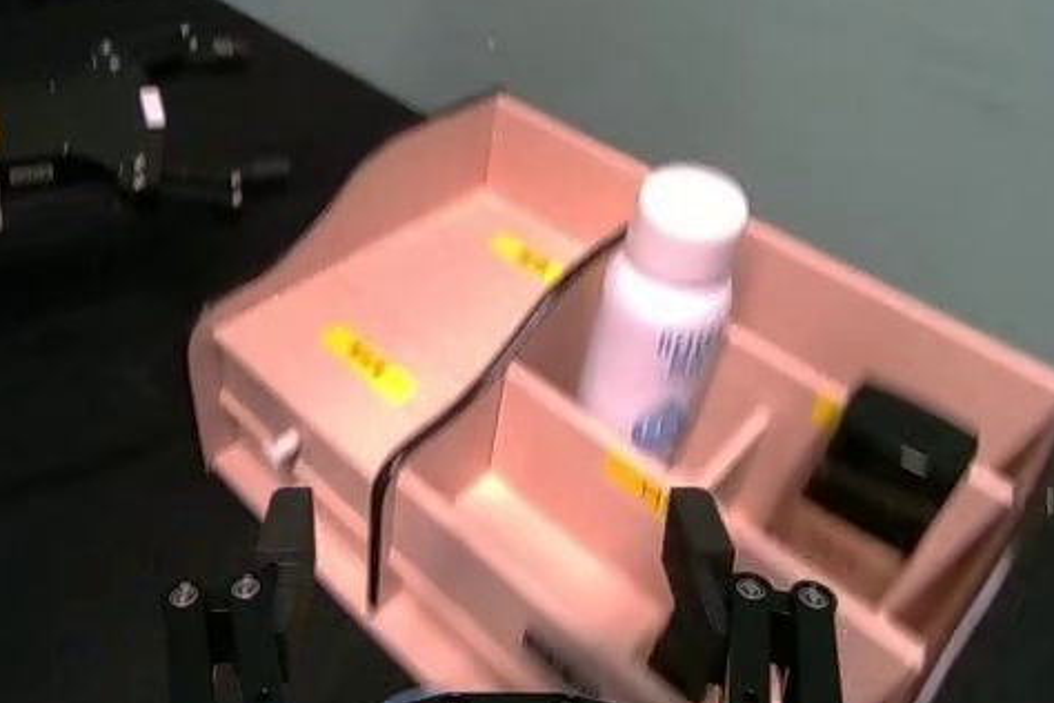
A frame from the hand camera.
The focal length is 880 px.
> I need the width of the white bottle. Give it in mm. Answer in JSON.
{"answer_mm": 41}
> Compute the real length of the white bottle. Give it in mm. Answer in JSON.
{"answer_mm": 102}
